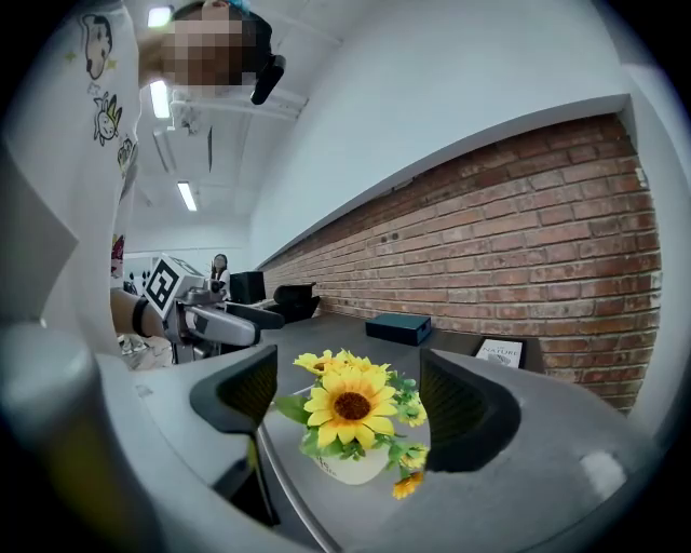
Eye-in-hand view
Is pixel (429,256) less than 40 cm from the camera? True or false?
False
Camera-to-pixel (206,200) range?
Approximately 286.9 cm
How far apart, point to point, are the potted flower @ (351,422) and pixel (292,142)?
Approximately 210.7 cm
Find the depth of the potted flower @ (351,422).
Approximately 11.4 cm
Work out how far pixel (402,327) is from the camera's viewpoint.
Approximately 57.0 cm
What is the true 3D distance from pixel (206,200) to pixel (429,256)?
Approximately 444.7 cm
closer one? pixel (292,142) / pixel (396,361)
Pixel (396,361)
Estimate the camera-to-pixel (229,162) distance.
Approximately 205.8 cm
